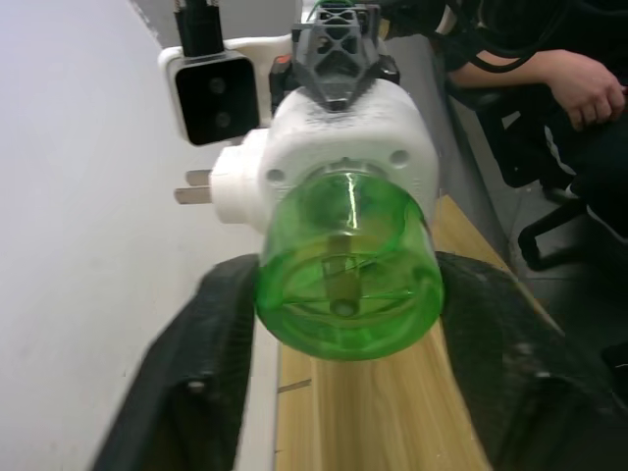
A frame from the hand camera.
which of the surface at (x=561, y=207) and the surface at (x=602, y=118) does the camera see from farther away
surface at (x=561, y=207)
Let me know whether the surface at (x=319, y=35) is farther from the camera than 10 in. True or false?
false
the surface at (x=288, y=398) vs the surface at (x=377, y=183), which is further away
surface at (x=288, y=398)
Estimate the true distance between the surface at (x=319, y=35) and the surface at (x=288, y=398). Use inches. Leave out the unit.
16.1
Along the viewing direction, how far away is the surface at (x=580, y=110)? Use inches. Leave out the unit.
29.4
Estimate how far from the lens the surface at (x=488, y=333) is. Use inches. Leave out the unit.
2.7
How far off is the surface at (x=488, y=333) from the surface at (x=602, y=118)? Use inches. Leave out the unit.
34.9
Now find how far the surface at (x=561, y=207) is from the surface at (x=377, y=183). Use inches. Leave out the unit.
44.9
